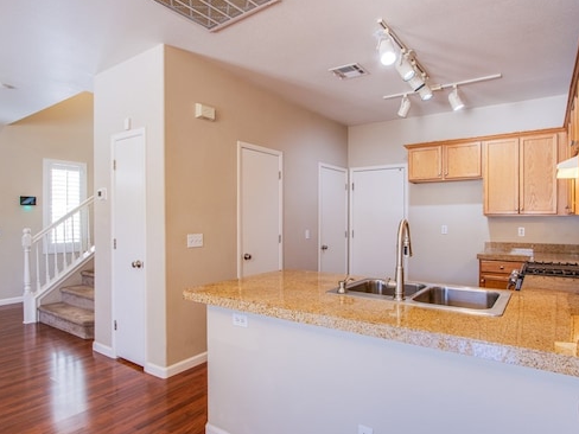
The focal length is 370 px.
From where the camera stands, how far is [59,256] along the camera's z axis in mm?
6182

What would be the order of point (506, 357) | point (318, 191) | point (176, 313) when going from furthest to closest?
point (318, 191)
point (176, 313)
point (506, 357)

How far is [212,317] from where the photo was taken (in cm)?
220

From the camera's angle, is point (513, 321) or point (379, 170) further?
point (379, 170)

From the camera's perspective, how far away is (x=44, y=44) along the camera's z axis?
3.15 meters

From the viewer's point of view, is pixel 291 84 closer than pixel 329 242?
Yes

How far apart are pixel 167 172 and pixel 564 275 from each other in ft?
10.8

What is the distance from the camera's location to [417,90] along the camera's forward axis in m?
3.32

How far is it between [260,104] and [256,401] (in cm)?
303

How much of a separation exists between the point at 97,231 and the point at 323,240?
107 inches

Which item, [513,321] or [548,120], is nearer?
[513,321]

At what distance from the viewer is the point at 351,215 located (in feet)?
18.4

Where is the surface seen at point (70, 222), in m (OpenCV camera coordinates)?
(-3.50, 0.09, 6.20)

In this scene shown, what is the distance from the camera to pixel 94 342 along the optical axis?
13.0 ft

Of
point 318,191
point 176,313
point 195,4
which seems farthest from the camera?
point 318,191

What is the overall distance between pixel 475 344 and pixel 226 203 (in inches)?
110

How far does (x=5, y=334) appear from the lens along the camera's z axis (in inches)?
175

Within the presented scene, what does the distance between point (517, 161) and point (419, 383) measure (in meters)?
3.56

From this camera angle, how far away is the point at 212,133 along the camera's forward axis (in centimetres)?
353

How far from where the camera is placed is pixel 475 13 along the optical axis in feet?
8.10

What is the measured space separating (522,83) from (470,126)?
3.09 ft

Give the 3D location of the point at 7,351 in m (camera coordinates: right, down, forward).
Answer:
(-2.79, 1.35, 3.88)

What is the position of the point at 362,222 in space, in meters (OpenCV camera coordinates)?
(1.12, 0.08, 5.53)
